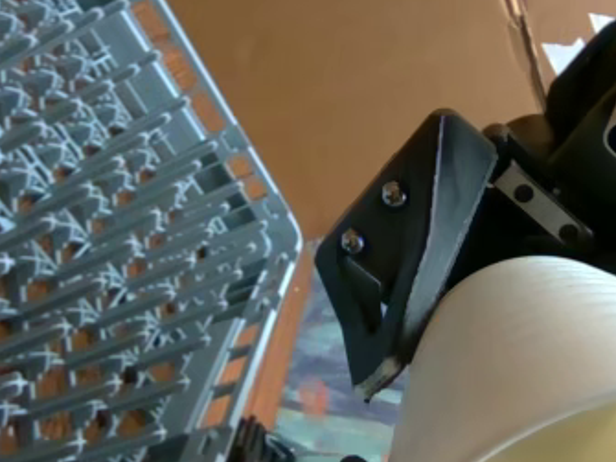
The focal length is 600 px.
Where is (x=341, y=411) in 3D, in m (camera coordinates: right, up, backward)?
(0.068, -0.358, -1.166)

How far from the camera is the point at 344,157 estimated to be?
0.922m

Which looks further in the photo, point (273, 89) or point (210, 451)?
point (273, 89)

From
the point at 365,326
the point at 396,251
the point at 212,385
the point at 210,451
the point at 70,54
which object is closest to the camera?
the point at 365,326

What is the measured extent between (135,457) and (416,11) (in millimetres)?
640

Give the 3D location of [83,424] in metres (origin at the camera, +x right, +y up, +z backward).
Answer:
(-0.167, -0.146, -0.463)

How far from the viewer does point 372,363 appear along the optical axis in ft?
0.435

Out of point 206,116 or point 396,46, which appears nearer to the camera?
point 206,116

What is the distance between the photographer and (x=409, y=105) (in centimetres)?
87.0

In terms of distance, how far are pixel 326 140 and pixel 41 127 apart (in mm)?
455

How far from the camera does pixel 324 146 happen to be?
915mm

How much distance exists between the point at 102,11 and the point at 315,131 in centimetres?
34.8

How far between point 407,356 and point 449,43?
2.527 ft

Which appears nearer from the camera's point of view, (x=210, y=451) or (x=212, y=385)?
(x=210, y=451)

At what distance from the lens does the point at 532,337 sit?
3.29 inches

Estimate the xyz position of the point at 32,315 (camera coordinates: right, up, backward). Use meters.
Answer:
(-0.204, -0.064, -0.470)

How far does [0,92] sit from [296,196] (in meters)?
0.501

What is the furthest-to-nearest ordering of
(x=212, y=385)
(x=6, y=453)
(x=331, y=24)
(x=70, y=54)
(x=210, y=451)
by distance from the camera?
(x=331, y=24), (x=70, y=54), (x=212, y=385), (x=210, y=451), (x=6, y=453)

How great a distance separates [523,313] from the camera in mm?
96

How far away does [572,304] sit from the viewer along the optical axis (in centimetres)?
9.1

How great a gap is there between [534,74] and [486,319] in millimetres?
818

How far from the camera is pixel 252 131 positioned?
36.07 inches

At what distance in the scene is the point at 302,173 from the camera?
3.088 ft
